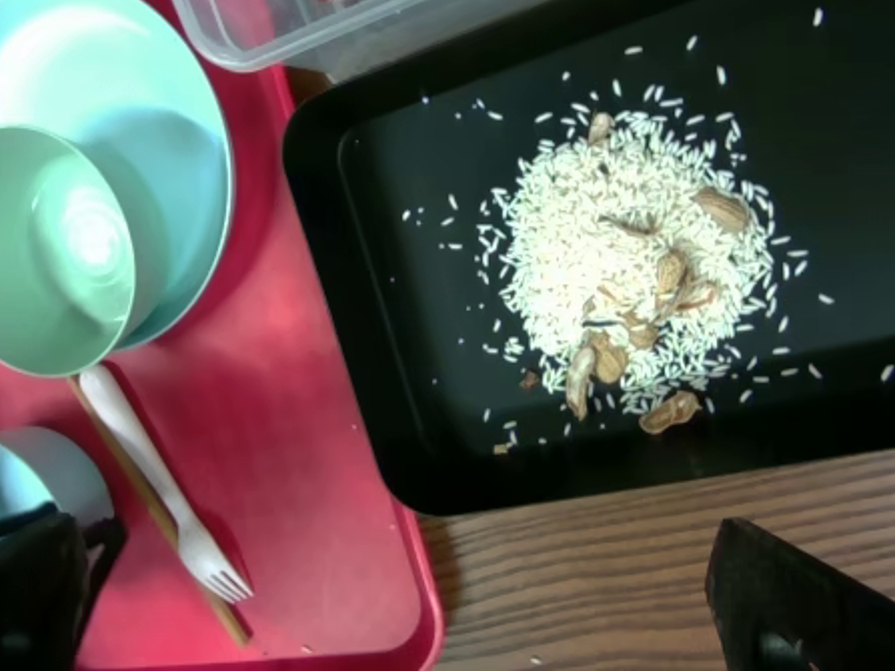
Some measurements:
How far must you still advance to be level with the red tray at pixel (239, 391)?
22.2 centimeters
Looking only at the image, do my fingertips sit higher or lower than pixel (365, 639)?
Higher
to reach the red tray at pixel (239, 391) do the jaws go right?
No
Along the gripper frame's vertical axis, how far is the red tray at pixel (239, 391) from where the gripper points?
Down: 11.1 centimeters
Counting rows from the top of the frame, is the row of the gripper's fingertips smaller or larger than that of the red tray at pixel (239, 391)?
Larger
